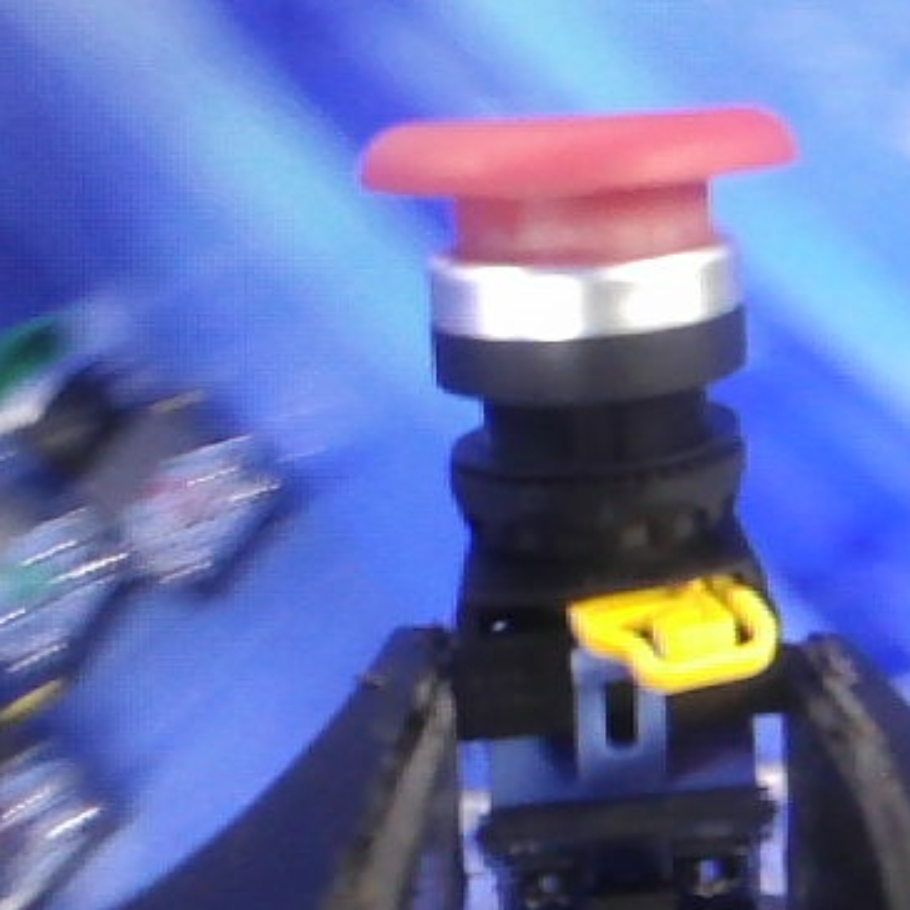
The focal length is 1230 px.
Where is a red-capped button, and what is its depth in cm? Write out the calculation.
Location: (567, 188)
Opposite edges: (576, 118), (583, 262)
Apparent size = sqrt((583 - 576)**2 + (262 - 118)**2) = 144 px
Actual size ~ 1.2 cm
Distance = focal length * actual size / apparent size = 1230 * 1.2 / 144 = 10.2 cm
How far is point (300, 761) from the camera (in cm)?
9.4
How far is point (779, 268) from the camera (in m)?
0.20
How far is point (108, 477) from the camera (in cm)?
30.7
